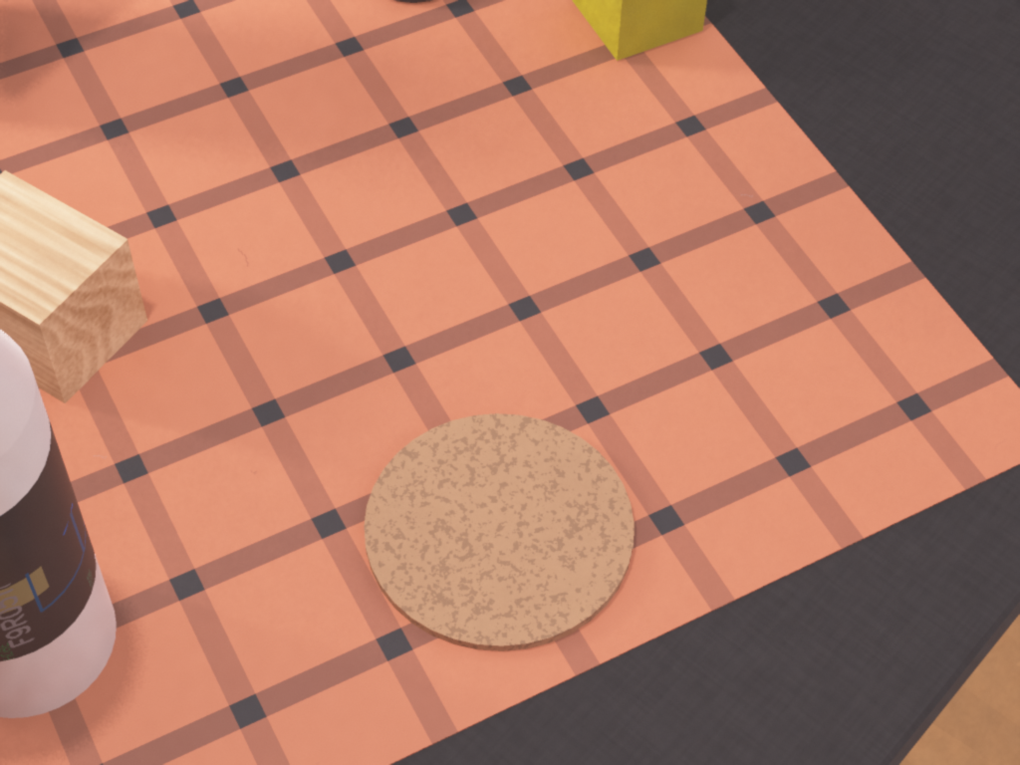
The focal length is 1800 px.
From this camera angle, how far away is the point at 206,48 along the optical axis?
77.2 cm

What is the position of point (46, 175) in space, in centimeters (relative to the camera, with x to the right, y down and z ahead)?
(-18.7, -8.4, 72.8)

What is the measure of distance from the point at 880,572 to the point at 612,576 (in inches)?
3.71

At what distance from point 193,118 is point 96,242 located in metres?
0.119

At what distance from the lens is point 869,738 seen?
591 millimetres

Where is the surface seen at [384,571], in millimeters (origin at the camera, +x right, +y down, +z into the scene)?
(-43, 65, 619)

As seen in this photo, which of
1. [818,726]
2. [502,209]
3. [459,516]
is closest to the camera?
[818,726]

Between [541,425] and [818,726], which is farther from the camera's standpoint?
[541,425]

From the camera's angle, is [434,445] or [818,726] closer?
[818,726]

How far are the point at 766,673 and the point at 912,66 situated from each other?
30.1 centimetres

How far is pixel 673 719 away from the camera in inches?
23.38

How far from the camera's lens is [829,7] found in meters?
0.793

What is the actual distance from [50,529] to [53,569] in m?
0.018

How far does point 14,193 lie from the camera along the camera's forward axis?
25.94 inches

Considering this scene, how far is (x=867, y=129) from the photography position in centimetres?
75.1

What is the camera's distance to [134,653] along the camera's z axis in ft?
1.982

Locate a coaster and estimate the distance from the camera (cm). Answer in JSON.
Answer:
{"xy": [499, 532], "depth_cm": 62.9}

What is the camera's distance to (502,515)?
63.3 centimetres
